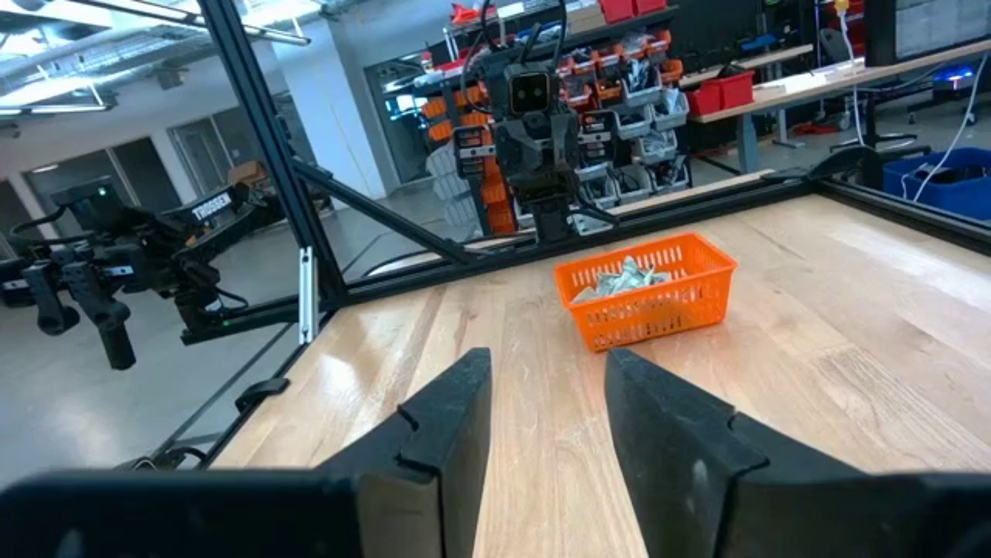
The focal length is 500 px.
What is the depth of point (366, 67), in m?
4.94
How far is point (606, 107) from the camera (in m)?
2.19
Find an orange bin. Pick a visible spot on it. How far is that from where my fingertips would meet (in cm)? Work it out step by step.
Where the fingertips would meet: at (548, 367), depth ≈ 10.9 cm
Orange bin: at (672, 307), depth ≈ 43.7 cm
Ahead = object depth − fingertip depth = 43.7 − 10.9 = 32.8 cm
Right of the fingertips ≈ 14.0 cm
Down from the fingertips ≈ 0.4 cm
Distance = √(ahead² + right² + down²) = √(32.8² + 14.0² + 0.4²) = 35.7 cm
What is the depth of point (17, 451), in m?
2.56
